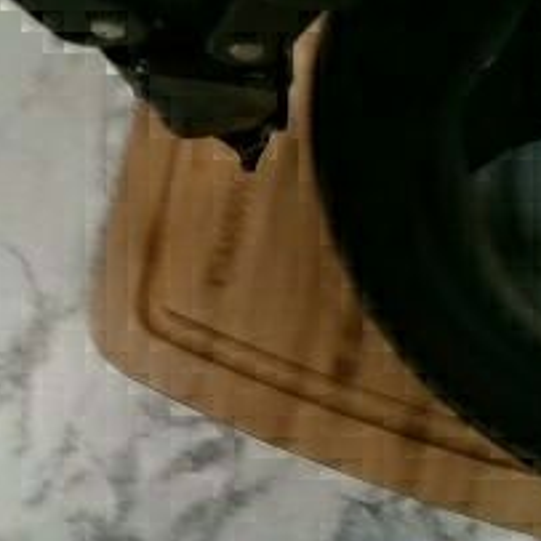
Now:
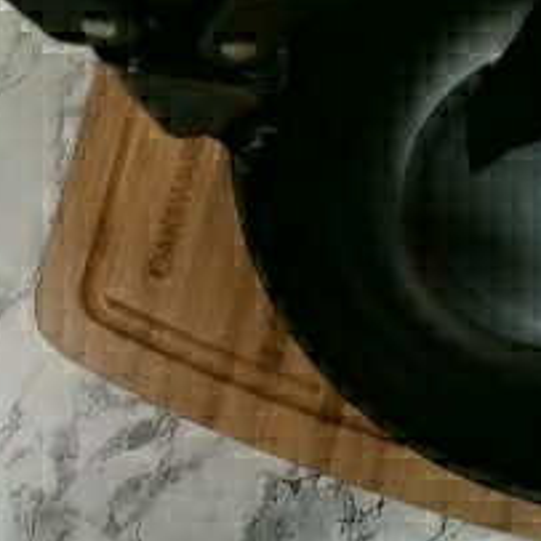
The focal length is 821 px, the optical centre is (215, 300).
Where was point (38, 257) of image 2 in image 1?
[87, 268]
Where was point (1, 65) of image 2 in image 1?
[41, 65]
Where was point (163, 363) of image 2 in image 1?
[230, 379]
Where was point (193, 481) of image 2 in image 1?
[263, 505]
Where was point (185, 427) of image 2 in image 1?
[252, 447]
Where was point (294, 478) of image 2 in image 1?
[373, 500]
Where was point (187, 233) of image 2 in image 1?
[250, 238]
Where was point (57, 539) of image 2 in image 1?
out of view
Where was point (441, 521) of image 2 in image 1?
out of view
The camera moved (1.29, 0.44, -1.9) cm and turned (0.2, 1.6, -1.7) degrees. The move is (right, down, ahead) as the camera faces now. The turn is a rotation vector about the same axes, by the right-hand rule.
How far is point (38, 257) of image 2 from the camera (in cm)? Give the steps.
In image 1: (87, 268)
Lens distortion: small
With the camera's turn undone = (87, 268) rotated by (-0.2, -1.6, 1.7) degrees = (64, 267)
Disparity in x = 64 − 38 = 26 px
Pixels from centre = 64 − 215 = -151 px
Depth = (focal length × move right − pixels from centre × move ahead) / disparity = (821 × 1.29 − (-151) × (-1.9)) / 26 = (1059.09 − 286.9) / 26 = 772.19 / 26 = 29.7 cm
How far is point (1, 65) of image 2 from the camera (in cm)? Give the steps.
In image 1: (41, 65)
Lens distortion: small
With the camera's turn undone = (41, 65) rotated by (-0.2, -1.6, 1.7) degrees = (24, 61)
Disparity in x = 24 − 1 = 23 px
Pixels from centre = 24 − 215 = -191 px
Depth = (focal length × move right − pixels from centre × move ahead) / disparity = (821 × 1.29 − (-191) × (-1.9)) / 23 = (1059.09 − 362.9) / 23 = 696.19 / 23 = 30.3 cm
